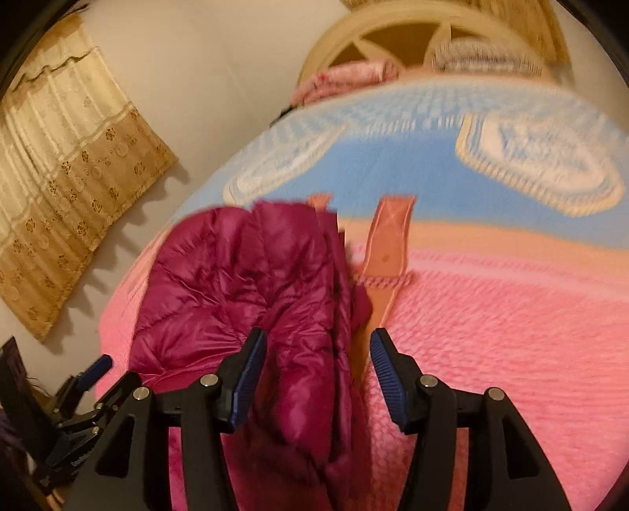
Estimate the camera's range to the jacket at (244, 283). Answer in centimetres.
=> 15.4 cm
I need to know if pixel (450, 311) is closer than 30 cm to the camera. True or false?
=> true
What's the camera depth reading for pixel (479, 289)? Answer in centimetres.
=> 15.8 cm
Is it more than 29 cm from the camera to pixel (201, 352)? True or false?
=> false
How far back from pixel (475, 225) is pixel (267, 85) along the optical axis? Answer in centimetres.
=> 130.9 cm
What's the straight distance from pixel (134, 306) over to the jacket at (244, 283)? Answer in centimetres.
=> 41.9 cm
